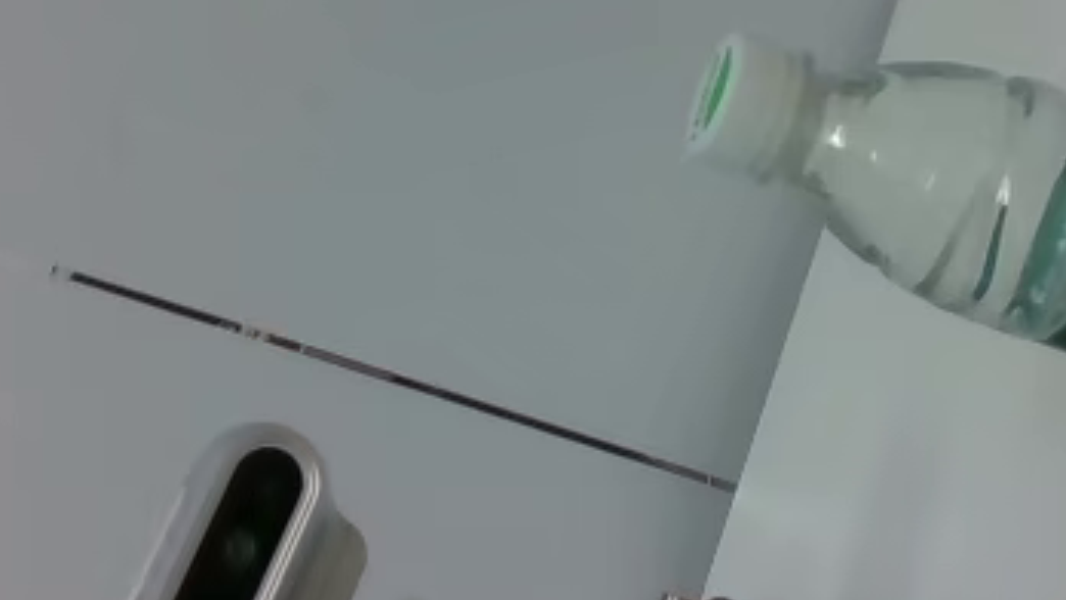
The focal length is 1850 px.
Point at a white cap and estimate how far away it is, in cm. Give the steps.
Pixel: (748, 96)
Edge pixels: (730, 166), (767, 43)
Size in the image = √((767 − 730)² + (166 − 43)²) = 128 px
Real size ≈ 2.9 cm
Distance = focal length × real size / size in the image = 1850 × 2.9 / 128 = 41.9 cm
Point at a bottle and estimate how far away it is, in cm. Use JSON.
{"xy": [1036, 212], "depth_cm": 42.5}
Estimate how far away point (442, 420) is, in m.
0.862
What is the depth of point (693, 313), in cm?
88.6
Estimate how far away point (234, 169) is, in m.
0.835
